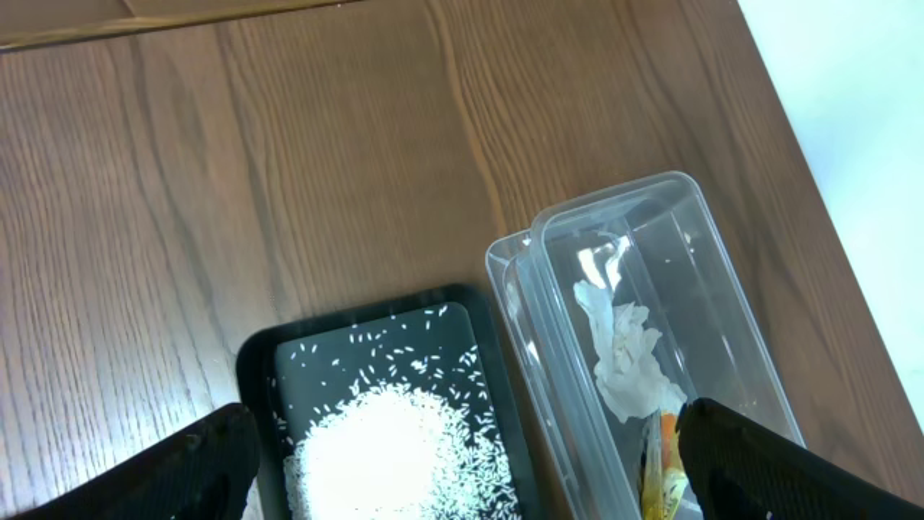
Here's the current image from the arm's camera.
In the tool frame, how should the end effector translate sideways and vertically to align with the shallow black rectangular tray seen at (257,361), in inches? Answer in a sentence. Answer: Aligning the claw with the shallow black rectangular tray seen at (257,361) in the end effector's frame takes 6.3 inches to the left and 6.2 inches down.
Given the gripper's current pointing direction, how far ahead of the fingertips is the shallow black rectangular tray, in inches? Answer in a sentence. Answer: Ignoring sideways offset, the shallow black rectangular tray is ahead of the fingertips along the gripper's axis by 8.6 inches.
